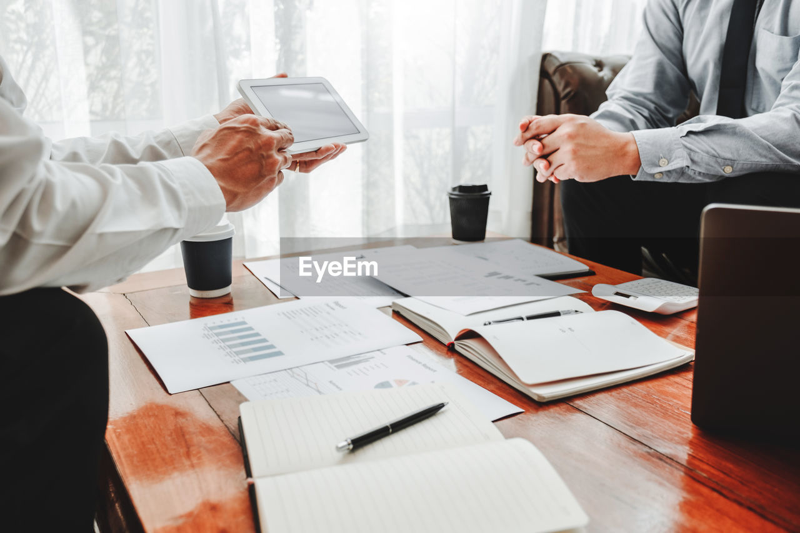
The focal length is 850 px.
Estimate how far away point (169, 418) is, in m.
0.78
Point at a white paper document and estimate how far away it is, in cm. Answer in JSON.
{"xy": [263, 339], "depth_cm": 95.0}
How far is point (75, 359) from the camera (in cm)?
69.0
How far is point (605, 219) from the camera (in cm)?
160.3
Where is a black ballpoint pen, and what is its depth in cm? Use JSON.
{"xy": [388, 428], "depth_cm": 72.4}
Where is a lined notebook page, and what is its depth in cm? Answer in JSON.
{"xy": [353, 417], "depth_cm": 75.1}
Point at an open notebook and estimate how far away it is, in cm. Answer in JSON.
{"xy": [550, 347], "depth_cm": 87.3}
